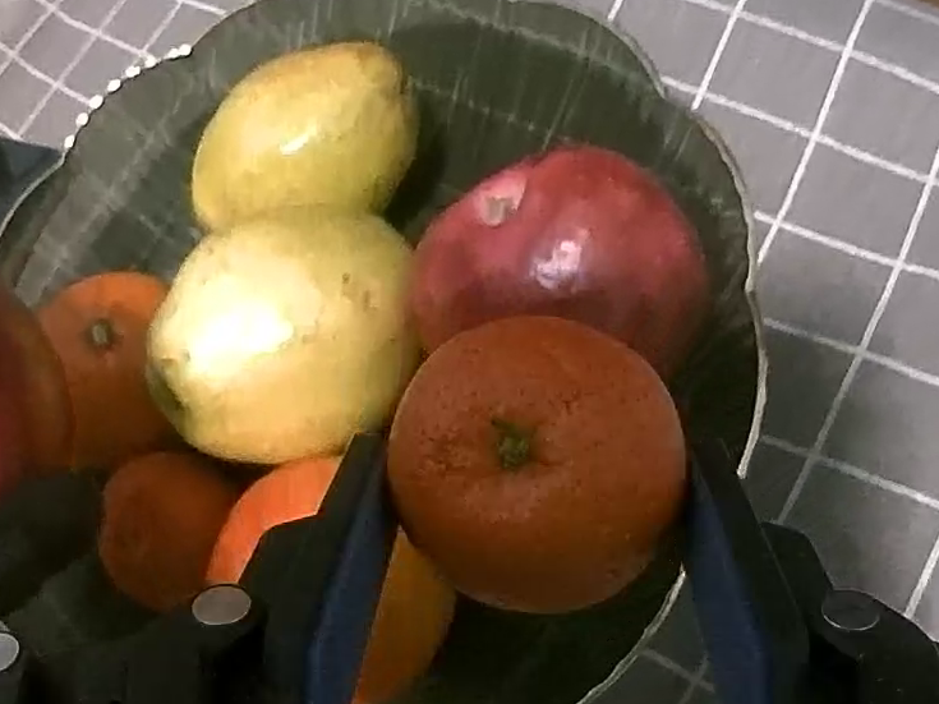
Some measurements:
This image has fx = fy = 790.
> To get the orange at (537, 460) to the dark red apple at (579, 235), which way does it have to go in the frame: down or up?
Up.
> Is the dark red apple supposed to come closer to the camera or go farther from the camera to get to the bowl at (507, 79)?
Farther.
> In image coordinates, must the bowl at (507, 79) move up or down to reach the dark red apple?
Down.
